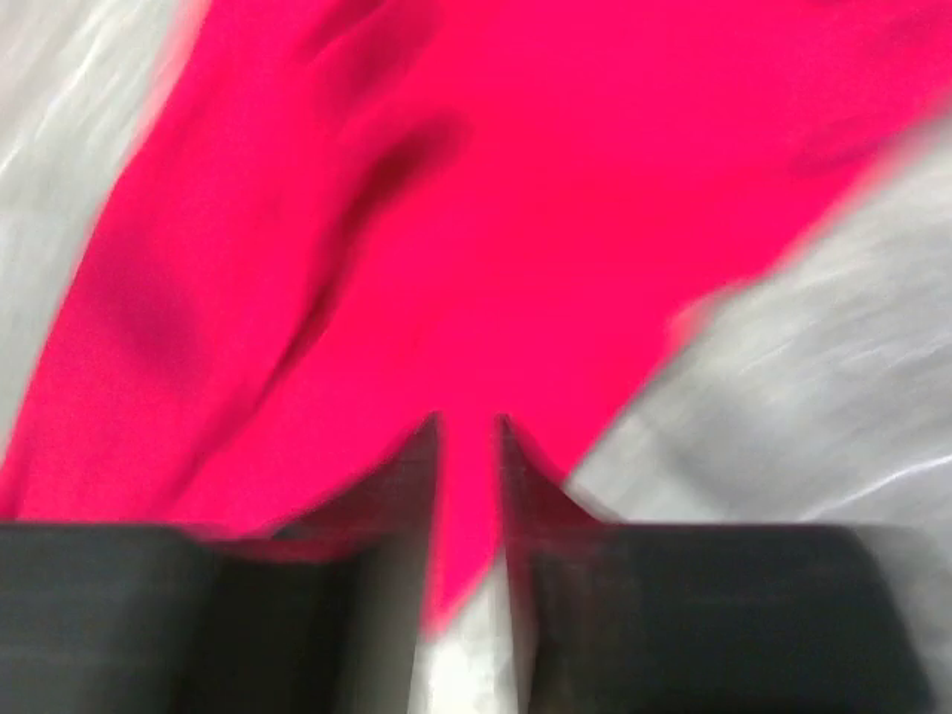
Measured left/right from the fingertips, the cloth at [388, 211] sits 3.1 centimetres left.
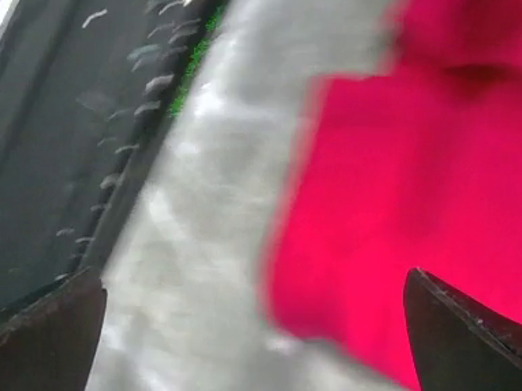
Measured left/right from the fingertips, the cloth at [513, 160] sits 10.0 centimetres right.
